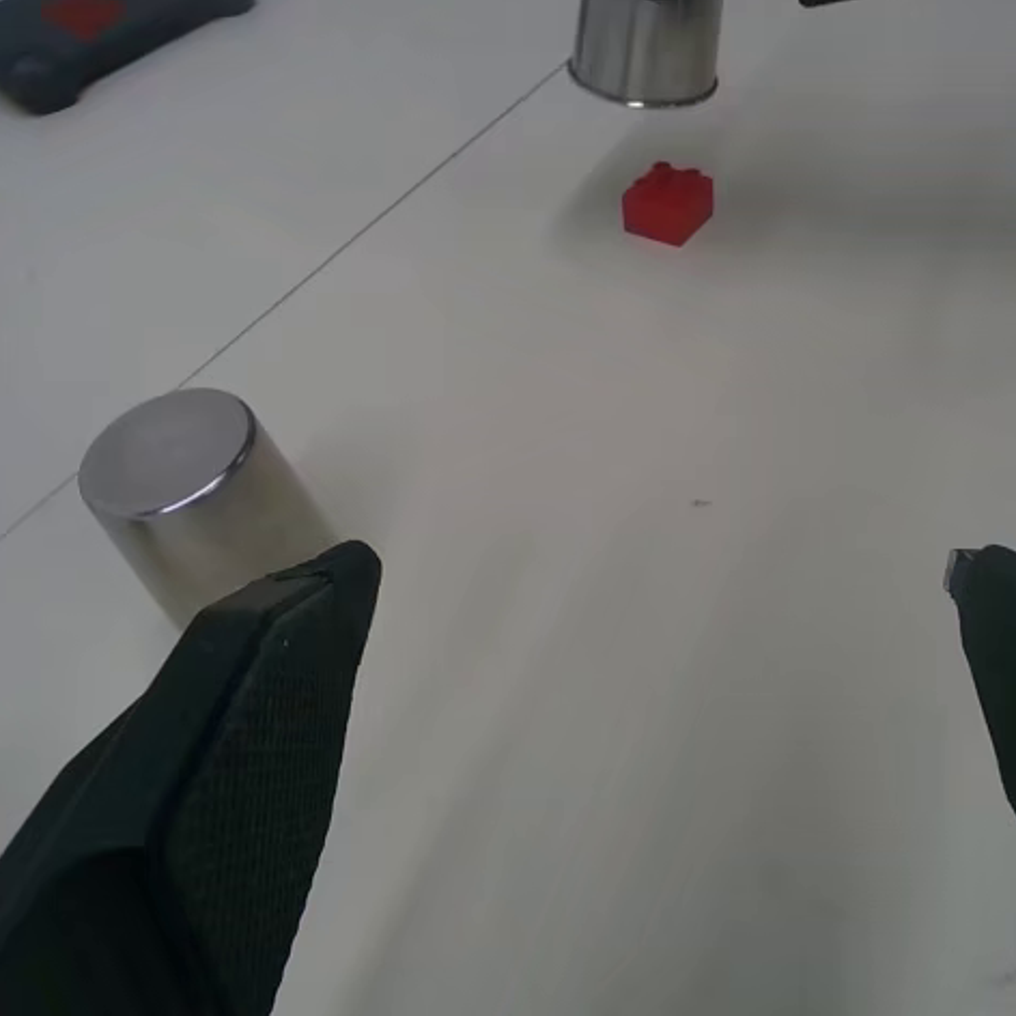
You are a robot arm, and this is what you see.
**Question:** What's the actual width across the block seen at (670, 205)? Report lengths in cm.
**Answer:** ~3.8 centimeters

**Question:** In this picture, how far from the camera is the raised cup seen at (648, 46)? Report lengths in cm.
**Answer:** ~30.2 centimeters

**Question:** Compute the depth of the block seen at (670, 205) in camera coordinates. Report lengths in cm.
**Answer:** ~35.8 centimeters

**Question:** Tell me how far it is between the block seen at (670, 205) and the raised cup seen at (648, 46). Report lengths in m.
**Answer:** ~0.069 meters

